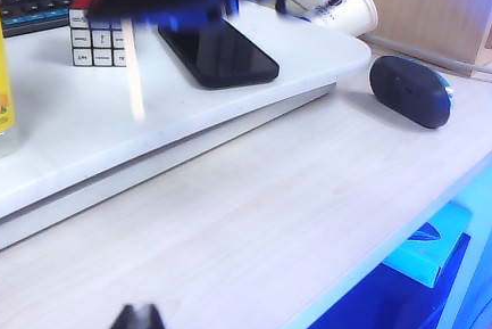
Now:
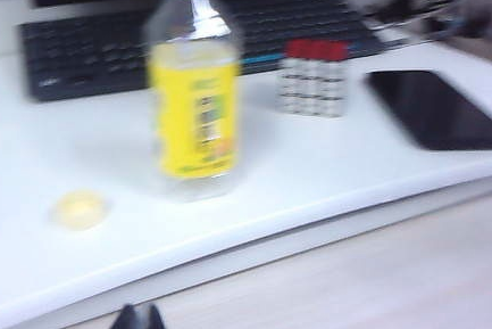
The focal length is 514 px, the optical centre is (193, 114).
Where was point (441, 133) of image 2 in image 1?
[222, 72]
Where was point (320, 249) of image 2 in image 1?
[119, 196]
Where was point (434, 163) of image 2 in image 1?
[216, 99]
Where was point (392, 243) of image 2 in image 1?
[186, 178]
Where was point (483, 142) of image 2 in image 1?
[259, 77]
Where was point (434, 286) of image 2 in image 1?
[222, 211]
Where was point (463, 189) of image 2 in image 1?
[245, 121]
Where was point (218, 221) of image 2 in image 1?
[1, 185]
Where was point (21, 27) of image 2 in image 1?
out of view
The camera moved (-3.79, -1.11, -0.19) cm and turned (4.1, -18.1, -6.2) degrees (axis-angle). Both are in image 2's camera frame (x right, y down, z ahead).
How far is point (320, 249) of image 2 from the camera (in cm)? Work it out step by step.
Match in image 1: (119, 196)
Lens distortion: small
With the camera's turn undone = (119, 196) rotated by (-4.1, 18.1, 6.2) degrees = (272, 235)
Shift in x = 272 − 320 = -48 px
Pixels from centre = 272 − 193 = 79 px
Depth = (focal length × move right − pixels from centre × move ahead) ÷ shift = (514 × (-3.79) − 79 × (-0.19)) ÷ (-48) = (-1948.06 − (-15.01)) ÷ (-48) = -1933.05 ÷ (-48) = 40.3 cm
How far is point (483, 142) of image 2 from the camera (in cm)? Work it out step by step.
Match in image 1: (259, 77)
Lens distortion: small
With the camera's turn undone = (259, 77) rotated by (-4.1, 18.1, 6.2) degrees = (439, 130)
Shift in x = 439 − 483 = -44 px
Pixels from centre = 439 − 193 = 246 px
Depth = (focal length × move right − pixels from centre × move ahead) ÷ shift = (514 × (-3.79) − 246 × (-0.19)) ÷ (-44) = (-1948.06 − (-46.74)) ÷ (-44) = -1901.32 ÷ (-44) = 43.2 cm
